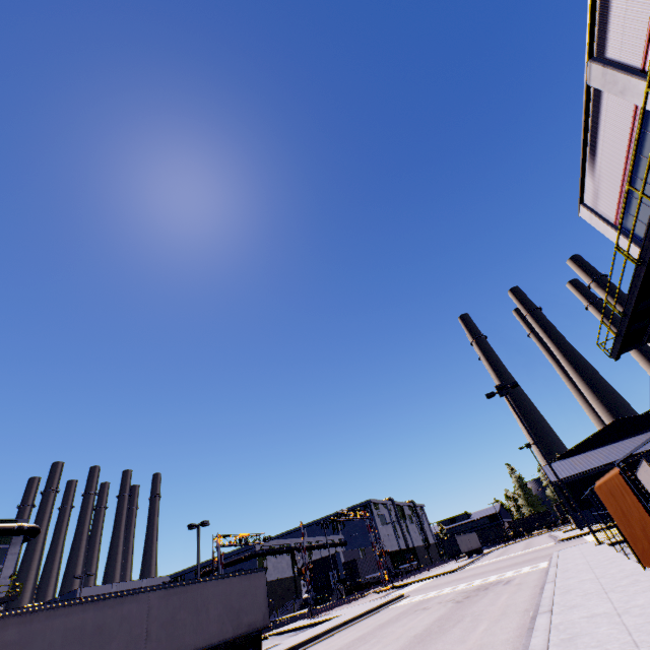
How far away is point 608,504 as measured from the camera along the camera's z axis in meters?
8.46

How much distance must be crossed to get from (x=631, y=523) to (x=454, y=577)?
2993 centimetres

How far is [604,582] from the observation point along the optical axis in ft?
29.4

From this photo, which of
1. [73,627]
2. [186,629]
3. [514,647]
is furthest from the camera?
[186,629]

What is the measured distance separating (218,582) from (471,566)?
35.0 metres

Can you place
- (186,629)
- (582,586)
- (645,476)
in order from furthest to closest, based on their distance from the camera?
(645,476), (186,629), (582,586)

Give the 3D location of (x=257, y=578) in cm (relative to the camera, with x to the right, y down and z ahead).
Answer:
(-405, 1520, 1950)

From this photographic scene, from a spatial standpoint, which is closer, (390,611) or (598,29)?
(598,29)

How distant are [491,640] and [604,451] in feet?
161

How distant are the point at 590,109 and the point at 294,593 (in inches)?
2958

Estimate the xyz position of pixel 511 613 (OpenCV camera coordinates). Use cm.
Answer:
(574, 890, 1001)

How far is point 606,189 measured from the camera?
16.1m

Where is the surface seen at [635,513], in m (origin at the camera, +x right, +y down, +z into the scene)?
(6.41, 3.89, 6.71)

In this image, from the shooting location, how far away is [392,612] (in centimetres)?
1847

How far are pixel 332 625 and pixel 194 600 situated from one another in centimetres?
793

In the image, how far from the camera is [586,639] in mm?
5371

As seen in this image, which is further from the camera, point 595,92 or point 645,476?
point 645,476

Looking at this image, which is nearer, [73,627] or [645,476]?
[73,627]

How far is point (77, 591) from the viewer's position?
75375 millimetres

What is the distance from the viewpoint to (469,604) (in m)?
13.7

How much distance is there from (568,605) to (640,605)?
2008mm

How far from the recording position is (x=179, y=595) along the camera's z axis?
51.4 ft

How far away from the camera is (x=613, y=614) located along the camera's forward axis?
6145 millimetres
